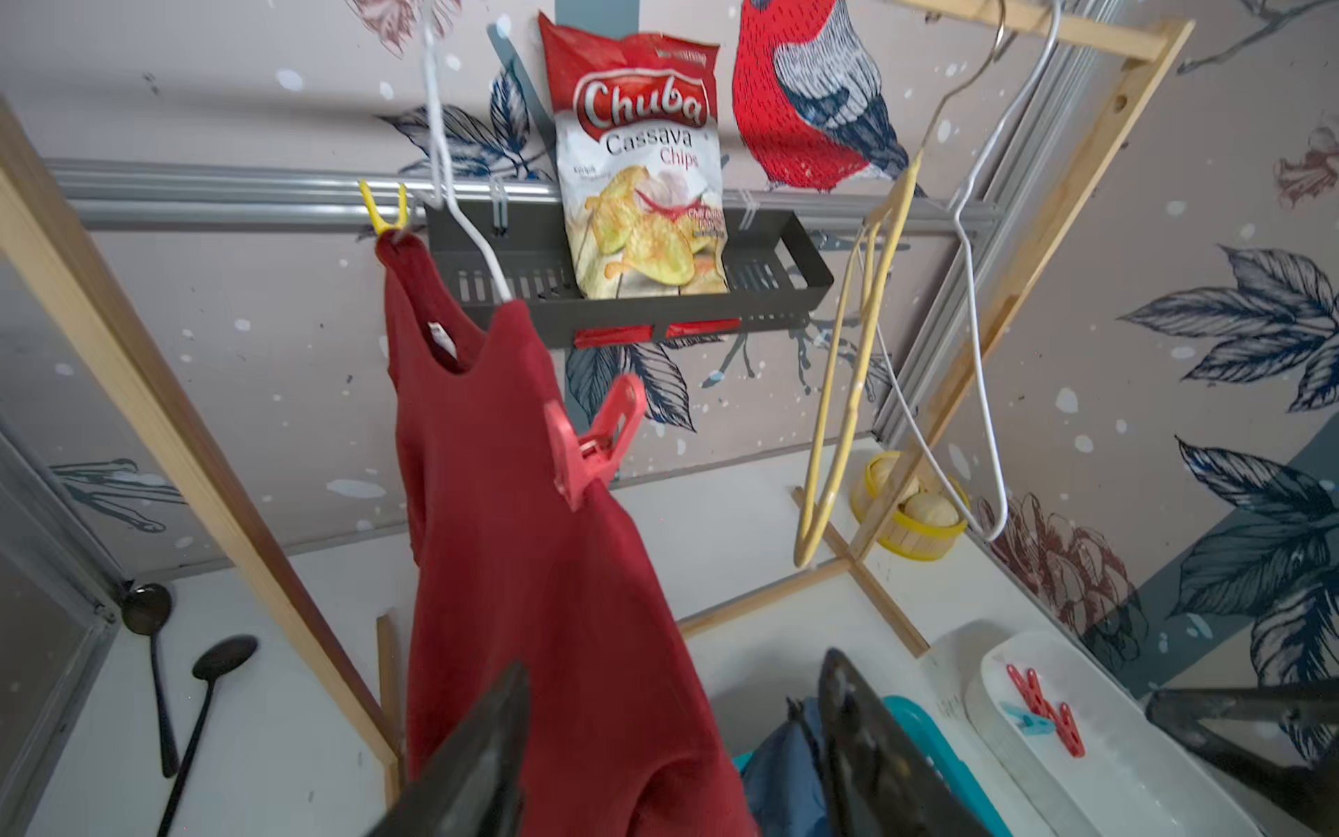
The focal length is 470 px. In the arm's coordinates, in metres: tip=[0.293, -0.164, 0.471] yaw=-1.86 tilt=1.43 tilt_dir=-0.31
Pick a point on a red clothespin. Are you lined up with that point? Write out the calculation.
Red clothespin: at (595, 442)
Going straight down, the gripper lands: below the picture
Offset right in the picture ~ -0.022 m
Offset up in the picture ~ 0.060 m
Picture right, in the arm's axes = (cos(yaw), sin(yaw)) = (cos(-1.86), sin(-1.86)) = (-0.285, -0.958)
Picture up, in the arm's axes = (-sin(yaw), cos(yaw)) = (0.958, -0.285)
Move = offset right * picture right + offset up * picture up = -0.022 * (-0.285, -0.958) + 0.060 * (0.958, -0.285) = (0.064, 0.004) m
Goal = tip + move = (0.293, -0.164) + (0.064, 0.004) = (0.357, -0.160) m
Length of the move = sqrt(0.064**2 + 0.004**2) = 0.064 m
Lined up (within 0.02 m)? 0.064 >= 0.02, so no
